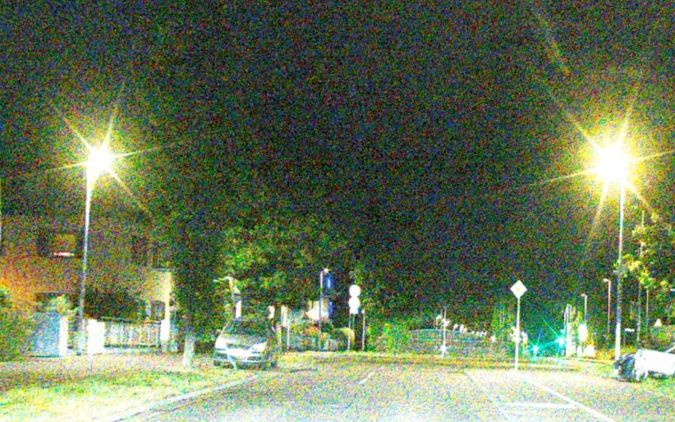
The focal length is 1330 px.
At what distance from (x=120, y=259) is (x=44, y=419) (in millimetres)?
47640

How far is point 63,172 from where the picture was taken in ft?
216

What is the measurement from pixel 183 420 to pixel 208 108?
11.3m

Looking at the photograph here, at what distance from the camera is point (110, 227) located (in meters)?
63.7

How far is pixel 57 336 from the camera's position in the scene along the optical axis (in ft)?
134

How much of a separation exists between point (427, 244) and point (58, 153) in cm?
2212

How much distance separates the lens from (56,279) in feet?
210

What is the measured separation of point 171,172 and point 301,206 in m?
17.5

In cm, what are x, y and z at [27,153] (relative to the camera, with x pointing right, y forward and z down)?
(-1509, 6657, -264)

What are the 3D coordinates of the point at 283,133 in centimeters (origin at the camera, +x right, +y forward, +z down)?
(-229, 5808, -318)

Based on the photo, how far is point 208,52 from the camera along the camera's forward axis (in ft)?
100

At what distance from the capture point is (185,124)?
95.9ft

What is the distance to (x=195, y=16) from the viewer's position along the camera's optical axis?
1195 inches

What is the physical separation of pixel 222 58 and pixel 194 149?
9.77 ft

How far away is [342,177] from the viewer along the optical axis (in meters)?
57.3

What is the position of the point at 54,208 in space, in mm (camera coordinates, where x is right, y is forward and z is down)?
(-13395, 64481, -68)

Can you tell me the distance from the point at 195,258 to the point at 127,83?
4.02m

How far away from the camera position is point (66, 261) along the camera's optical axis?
210ft
